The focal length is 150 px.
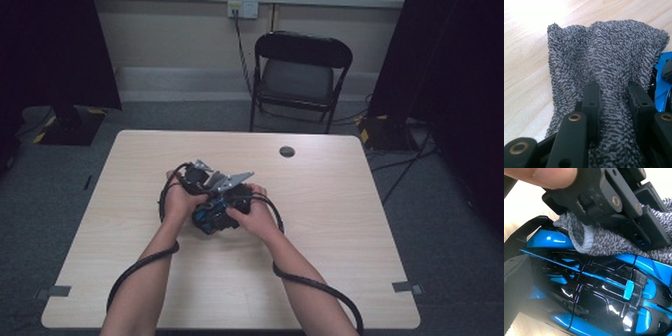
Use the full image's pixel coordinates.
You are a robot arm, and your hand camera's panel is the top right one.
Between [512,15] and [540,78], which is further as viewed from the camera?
[512,15]

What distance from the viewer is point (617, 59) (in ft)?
0.282

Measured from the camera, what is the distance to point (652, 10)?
164 millimetres

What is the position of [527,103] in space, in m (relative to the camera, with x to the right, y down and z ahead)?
(-0.048, 0.016, 0.124)

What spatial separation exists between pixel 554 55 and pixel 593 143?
0.180 ft

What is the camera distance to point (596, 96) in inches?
2.81

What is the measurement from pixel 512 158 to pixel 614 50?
7.1 centimetres

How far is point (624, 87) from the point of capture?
82mm

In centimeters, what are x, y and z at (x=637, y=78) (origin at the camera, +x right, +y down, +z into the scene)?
(3.0, -0.3, 9.1)

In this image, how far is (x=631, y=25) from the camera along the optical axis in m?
0.098

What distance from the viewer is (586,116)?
64mm

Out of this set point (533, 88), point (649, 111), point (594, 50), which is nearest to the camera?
point (649, 111)

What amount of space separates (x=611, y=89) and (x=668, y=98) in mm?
48

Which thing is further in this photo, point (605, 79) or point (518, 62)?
point (518, 62)

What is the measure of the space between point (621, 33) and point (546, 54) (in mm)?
76

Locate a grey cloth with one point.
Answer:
[607, 63]

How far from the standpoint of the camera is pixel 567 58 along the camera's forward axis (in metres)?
0.093

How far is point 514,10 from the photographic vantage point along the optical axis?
0.537ft
